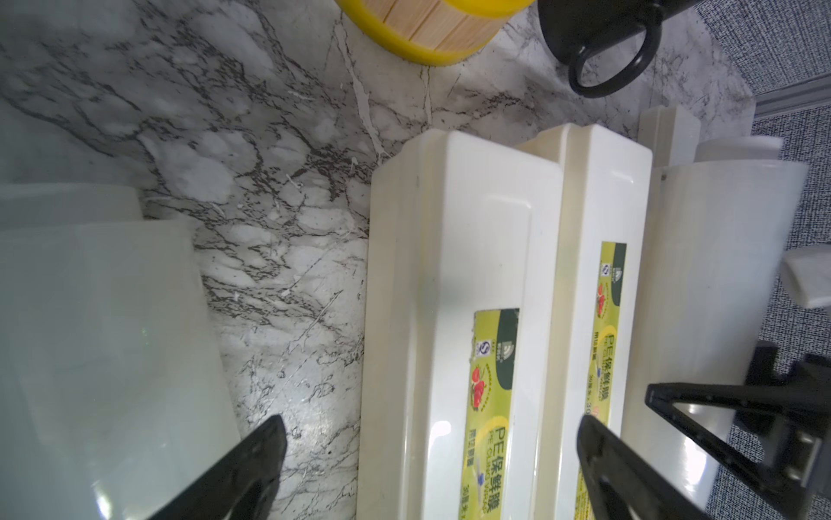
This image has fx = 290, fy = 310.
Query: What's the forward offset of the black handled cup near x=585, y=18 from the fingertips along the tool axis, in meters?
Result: 0.218 meters
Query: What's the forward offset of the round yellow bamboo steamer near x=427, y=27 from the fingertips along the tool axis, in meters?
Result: 0.142 meters
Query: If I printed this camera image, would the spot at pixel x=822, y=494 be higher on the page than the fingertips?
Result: no
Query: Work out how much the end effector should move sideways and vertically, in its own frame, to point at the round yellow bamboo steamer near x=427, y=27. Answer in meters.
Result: right: 0.001 meters, up: 0.127 meters
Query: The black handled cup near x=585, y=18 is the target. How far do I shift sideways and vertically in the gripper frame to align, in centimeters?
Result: right: 12.4 centimeters, up: 14.7 centimeters
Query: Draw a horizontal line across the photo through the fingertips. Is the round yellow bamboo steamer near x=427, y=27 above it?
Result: yes
